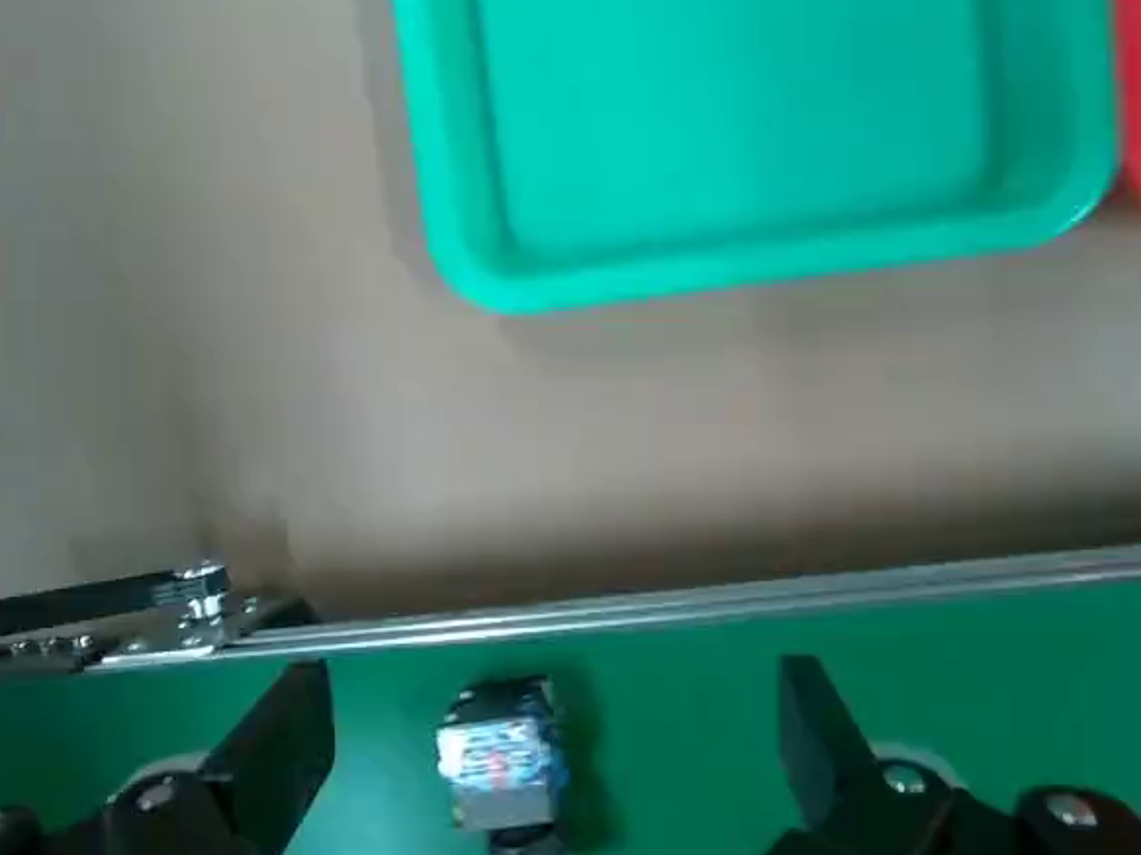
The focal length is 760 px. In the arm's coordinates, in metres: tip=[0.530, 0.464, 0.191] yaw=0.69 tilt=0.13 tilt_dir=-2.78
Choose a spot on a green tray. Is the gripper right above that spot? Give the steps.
Green tray: at (748, 92)
Where the gripper would land: (636, 487)
Offset right in the picture ≈ 0.048 m
Offset up in the picture ≈ 0.169 m
Picture right, in the arm's axes = (cos(yaw), sin(yaw)) = (cos(0.69), sin(0.69)) = (0.771, 0.637)
Picture up, in the arm's axes = (-sin(yaw), cos(yaw)) = (-0.637, 0.771)
Move = offset right · picture right + offset up · picture up = 0.048 · (0.771, 0.637) + 0.169 · (-0.637, 0.771) = (-0.071, 0.161) m
Goal = tip + move = (0.530, 0.464) + (-0.071, 0.161) = (0.459, 0.625) m
Length of the move = √((-0.071)² + 0.161²) = 0.176 m
Lined up (within 0.02 m)? 0.176 ≥ 0.02, so no
